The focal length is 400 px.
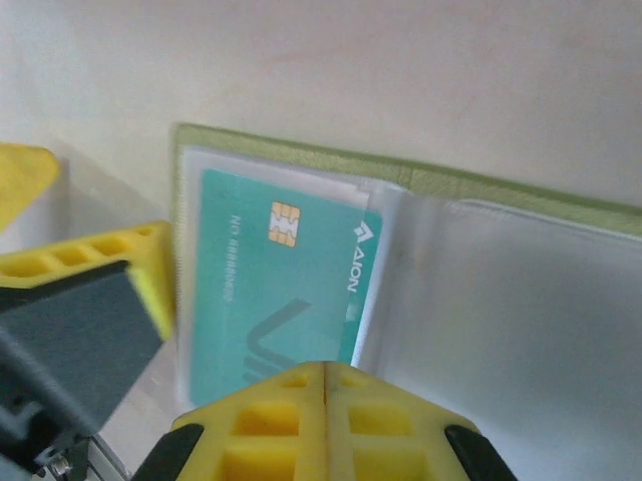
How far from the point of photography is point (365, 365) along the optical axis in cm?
11.8

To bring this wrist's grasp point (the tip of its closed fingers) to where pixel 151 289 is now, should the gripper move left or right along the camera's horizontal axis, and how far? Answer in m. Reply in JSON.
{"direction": "left", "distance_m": 0.055}

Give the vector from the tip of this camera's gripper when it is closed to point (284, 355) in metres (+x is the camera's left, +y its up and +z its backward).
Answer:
(0.013, -0.004, -0.034)

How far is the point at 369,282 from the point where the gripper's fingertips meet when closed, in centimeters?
3.0

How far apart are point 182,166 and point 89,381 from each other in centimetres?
7.9

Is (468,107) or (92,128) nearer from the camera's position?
(468,107)

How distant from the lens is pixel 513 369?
0.093 m

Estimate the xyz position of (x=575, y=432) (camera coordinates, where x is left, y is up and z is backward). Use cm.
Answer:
(-5.8, -4.4, -8.8)

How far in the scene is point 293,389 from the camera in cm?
7.6

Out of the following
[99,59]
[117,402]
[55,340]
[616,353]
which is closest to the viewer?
[616,353]

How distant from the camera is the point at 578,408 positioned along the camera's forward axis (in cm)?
8.7

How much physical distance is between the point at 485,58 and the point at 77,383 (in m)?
0.136

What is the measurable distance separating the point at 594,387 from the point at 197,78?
143mm

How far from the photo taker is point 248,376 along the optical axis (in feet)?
0.458

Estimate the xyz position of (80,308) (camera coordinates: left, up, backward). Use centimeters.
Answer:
(6.5, -1.8, -10.6)

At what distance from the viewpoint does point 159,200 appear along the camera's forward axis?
0.161m

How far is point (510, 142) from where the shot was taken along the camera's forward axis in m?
0.086

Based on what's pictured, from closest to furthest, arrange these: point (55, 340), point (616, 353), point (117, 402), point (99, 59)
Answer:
point (616, 353), point (55, 340), point (117, 402), point (99, 59)

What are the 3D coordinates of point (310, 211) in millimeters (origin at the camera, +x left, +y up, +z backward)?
(2, 8, -114)

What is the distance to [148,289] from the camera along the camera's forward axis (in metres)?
0.124

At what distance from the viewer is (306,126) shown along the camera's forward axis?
0.114 metres

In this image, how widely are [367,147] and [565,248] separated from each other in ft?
0.172

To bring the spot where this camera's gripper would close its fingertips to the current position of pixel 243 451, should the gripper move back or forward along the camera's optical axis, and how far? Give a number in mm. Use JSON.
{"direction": "back", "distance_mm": 35}

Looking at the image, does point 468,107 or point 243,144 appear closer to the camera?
point 468,107

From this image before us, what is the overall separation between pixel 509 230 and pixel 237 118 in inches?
3.49

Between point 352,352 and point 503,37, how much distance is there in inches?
3.47

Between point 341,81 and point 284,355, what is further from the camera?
point 284,355
